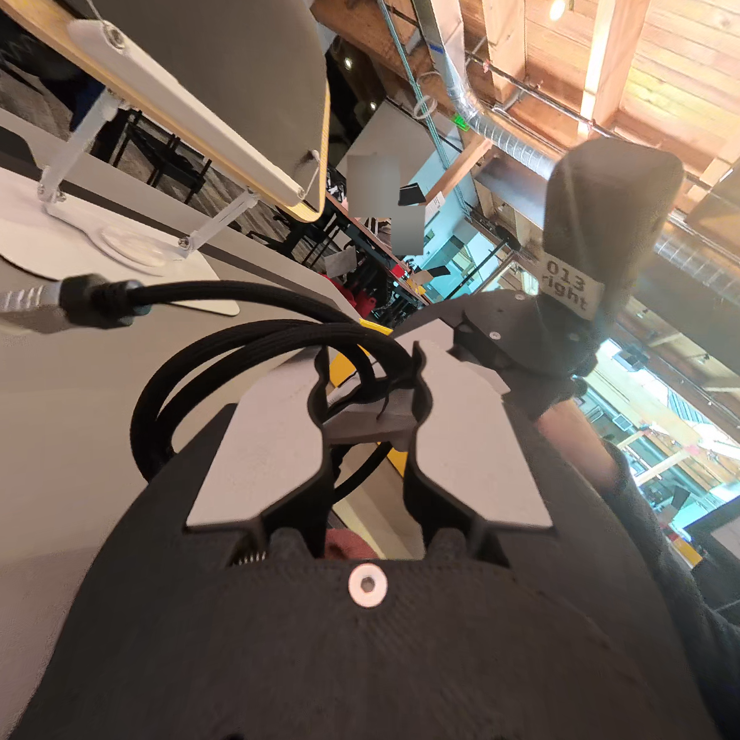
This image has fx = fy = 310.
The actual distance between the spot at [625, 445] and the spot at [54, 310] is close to 6494 millimetres.
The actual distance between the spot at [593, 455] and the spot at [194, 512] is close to 229 millimetres.
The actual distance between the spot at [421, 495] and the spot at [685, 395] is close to 6450 millimetres.
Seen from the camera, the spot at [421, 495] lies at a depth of 70 millimetres.
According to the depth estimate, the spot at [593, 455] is 201 millimetres from the camera.
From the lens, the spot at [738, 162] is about 2383 millimetres away.
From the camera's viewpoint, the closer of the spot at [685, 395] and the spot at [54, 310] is the spot at [54, 310].
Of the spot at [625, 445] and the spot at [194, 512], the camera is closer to the spot at [194, 512].
